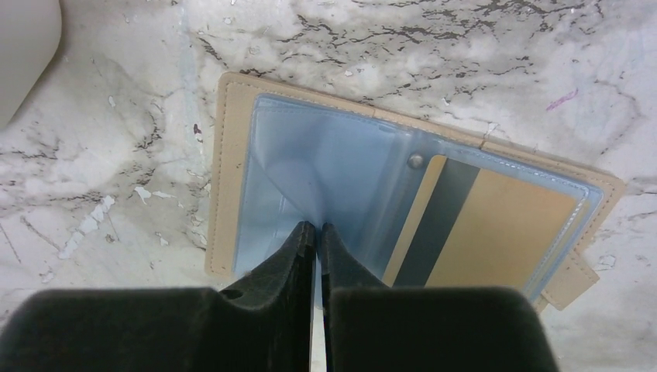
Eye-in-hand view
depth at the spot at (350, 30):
12.1 centimetres
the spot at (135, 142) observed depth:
15.1 centimetres
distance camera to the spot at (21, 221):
18.0 centimetres
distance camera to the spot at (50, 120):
15.2 centimetres
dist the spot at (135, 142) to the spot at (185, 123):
2.8 centimetres
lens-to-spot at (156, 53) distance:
13.3 centimetres
